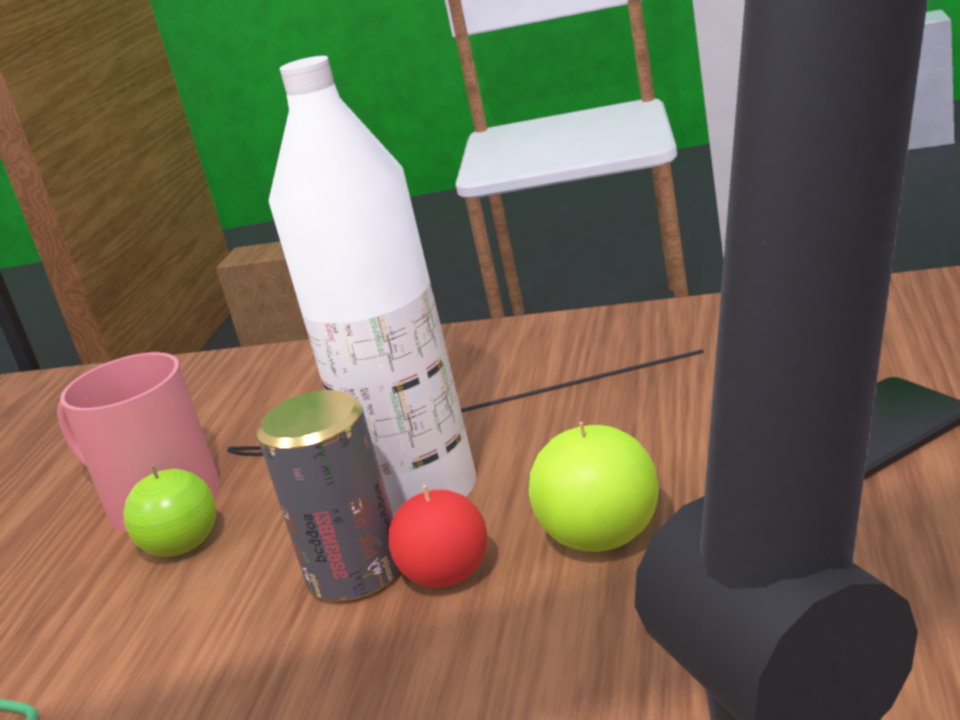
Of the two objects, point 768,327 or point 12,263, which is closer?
point 768,327

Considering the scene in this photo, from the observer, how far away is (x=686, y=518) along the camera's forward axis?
1.318ft

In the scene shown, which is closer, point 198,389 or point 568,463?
point 568,463

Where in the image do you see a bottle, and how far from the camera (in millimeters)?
[366, 286], 728 millimeters

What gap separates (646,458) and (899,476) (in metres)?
0.166

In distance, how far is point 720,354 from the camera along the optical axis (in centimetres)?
35.9

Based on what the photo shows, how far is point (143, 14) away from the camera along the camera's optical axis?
2.916m

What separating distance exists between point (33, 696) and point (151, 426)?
0.204 m

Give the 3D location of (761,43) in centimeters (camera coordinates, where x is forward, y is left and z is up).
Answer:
(31.8, -7.7, 8.7)

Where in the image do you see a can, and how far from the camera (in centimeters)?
(330, 493), 69.5 centimeters

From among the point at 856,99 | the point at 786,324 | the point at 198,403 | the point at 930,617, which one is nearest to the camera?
the point at 856,99

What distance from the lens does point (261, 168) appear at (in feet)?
12.724

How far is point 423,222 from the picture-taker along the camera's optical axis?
11.841ft

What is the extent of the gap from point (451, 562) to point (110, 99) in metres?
2.316

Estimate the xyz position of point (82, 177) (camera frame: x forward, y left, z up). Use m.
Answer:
(2.577, 0.884, 0.406)

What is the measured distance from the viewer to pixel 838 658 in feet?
1.184

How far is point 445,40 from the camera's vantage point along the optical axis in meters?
3.650

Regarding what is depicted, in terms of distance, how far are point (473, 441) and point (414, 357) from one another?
14.8 cm

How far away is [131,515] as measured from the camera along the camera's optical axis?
79.9 cm
